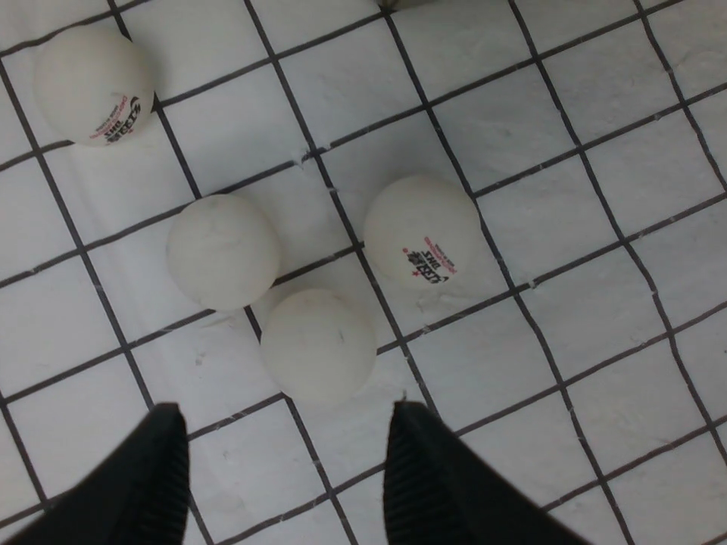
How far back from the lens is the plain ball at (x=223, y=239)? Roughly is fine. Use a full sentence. The distance from the camera to the plain ball at (x=223, y=239) is 22 cm.
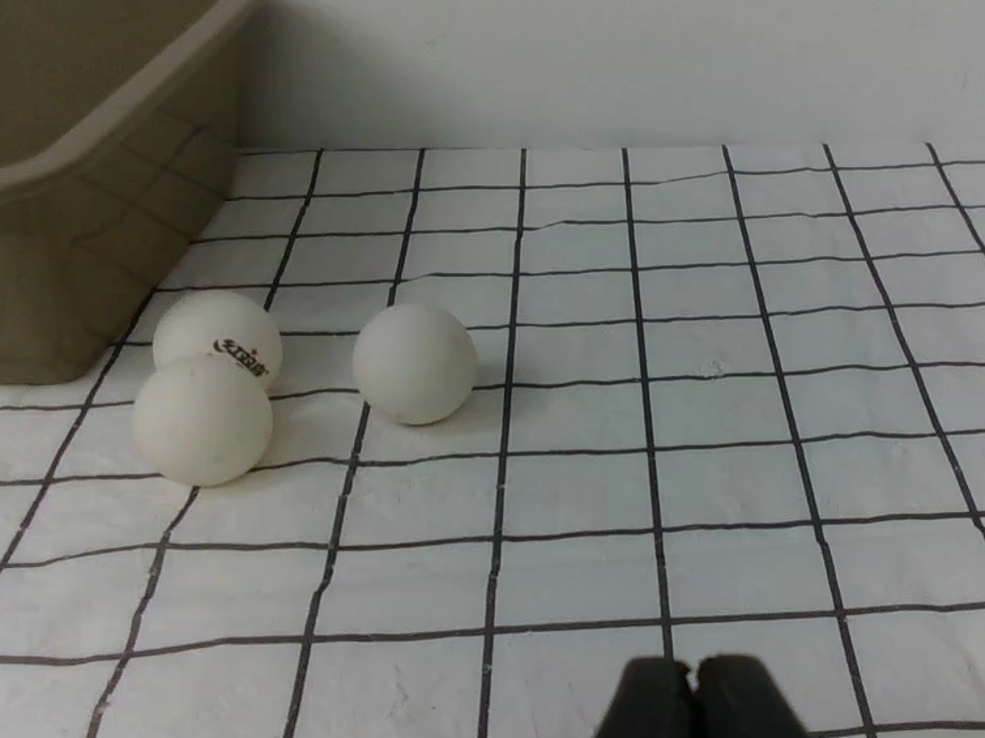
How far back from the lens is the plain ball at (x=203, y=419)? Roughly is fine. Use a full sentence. The distance from the camera to the plain ball at (x=203, y=419) is 35 cm.
